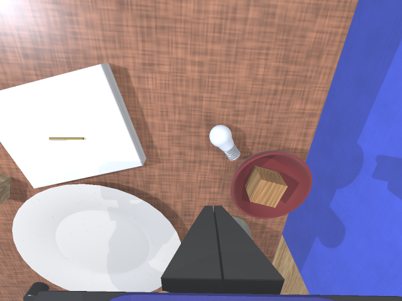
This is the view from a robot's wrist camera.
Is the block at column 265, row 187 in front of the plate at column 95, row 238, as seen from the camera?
yep
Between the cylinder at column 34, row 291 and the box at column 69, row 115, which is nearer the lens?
the box
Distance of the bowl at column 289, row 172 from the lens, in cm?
28.3 cm
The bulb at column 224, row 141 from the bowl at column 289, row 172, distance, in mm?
111 mm
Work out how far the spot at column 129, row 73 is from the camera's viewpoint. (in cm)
23.2 cm
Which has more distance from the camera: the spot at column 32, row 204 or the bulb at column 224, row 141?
the spot at column 32, row 204
